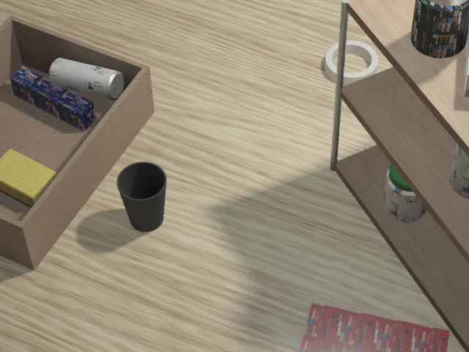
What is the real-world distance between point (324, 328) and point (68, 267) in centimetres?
44.1

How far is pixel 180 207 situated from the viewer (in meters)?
1.967

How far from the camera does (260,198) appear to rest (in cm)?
197.6

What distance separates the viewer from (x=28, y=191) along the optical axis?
194.6cm

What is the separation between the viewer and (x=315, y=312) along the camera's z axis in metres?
1.804

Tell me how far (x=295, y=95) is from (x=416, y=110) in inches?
14.17

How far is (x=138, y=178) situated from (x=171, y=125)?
0.651 ft

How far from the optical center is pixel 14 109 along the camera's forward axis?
211.7cm

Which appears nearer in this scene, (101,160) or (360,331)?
(360,331)

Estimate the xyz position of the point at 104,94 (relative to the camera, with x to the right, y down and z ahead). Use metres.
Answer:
(-0.231, -0.145, 2.009)

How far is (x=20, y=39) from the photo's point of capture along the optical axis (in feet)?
6.999

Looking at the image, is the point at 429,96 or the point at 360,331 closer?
the point at 429,96

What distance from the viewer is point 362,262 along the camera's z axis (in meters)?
1.885

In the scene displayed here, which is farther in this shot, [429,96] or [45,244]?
[45,244]

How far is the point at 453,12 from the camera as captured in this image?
1.547 metres

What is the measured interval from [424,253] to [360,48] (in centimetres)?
48.6

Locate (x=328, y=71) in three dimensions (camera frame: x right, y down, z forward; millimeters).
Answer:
(179, -198, 2148)
